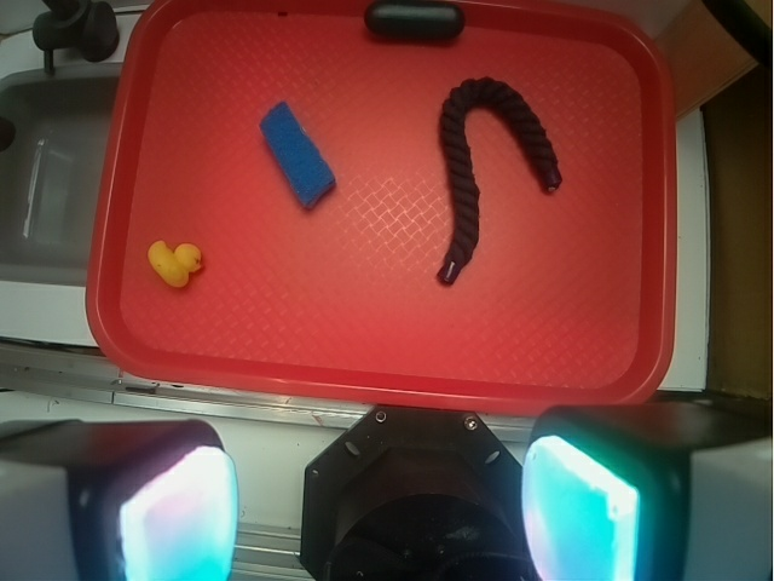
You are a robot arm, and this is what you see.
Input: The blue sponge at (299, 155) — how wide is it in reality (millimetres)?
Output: ~29 mm
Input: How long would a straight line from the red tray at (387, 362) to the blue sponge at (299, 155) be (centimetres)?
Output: ~15.5 cm
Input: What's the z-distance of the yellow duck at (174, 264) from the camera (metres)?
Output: ~0.266 m
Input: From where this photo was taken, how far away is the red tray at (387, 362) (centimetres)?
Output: ~28.2 cm
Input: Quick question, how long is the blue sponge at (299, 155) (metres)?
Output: ~0.073 m
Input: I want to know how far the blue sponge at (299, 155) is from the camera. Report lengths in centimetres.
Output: ~27.0 cm
